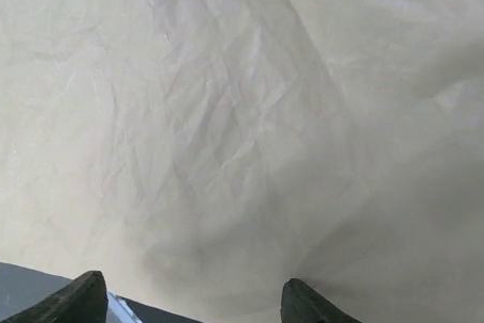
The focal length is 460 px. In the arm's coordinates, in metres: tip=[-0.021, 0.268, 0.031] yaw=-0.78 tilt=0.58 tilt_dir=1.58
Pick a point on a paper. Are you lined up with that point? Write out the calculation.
Paper: at (206, 133)
Where the gripper would land: (207, 264)
Gap right in the image: about 0.000 m
Gap up in the image: about 0.046 m
Image right, in the arm's axes = (cos(yaw), sin(yaw)) = (cos(-0.78), sin(-0.78)) = (0.711, -0.703)
Image up, in the arm's axes = (-sin(yaw), cos(yaw)) = (0.703, 0.711)
Move = gap right * image right + gap up * image up = 0.000 * (0.711, -0.703) + 0.046 * (0.703, 0.711) = (0.032, 0.033) m
New position = tip + move = (-0.021, 0.268) + (0.032, 0.033) = (0.011, 0.301) m
Distance to move = sqrt(0.032^2 + 0.033^2) = 0.046 m
Lined up (within 0.02 m)? 0.046 >= 0.02, so no
